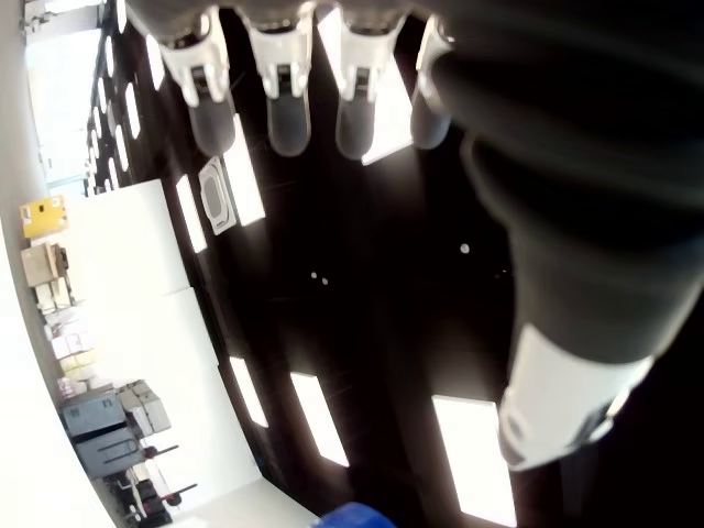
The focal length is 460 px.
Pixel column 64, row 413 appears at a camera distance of 331.9 cm.
